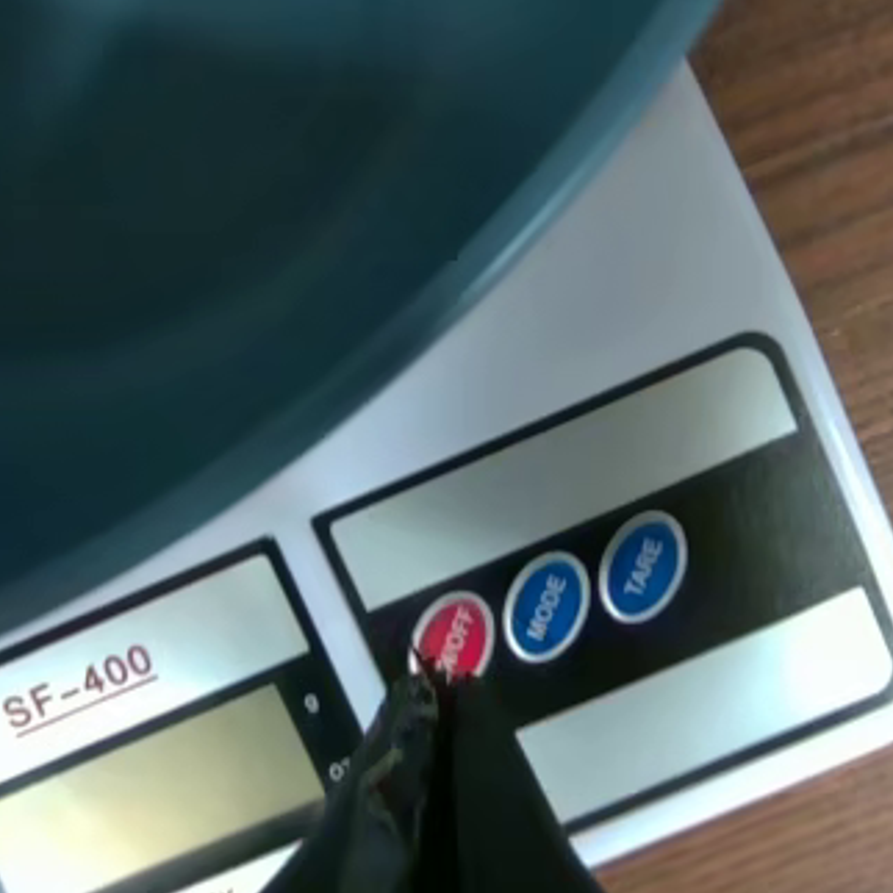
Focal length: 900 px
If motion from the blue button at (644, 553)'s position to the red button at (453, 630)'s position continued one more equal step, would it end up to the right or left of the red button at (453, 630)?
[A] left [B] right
A
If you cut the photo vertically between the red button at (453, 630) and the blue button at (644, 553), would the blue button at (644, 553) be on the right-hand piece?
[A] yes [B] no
A
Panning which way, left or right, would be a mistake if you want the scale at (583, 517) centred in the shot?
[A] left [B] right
A
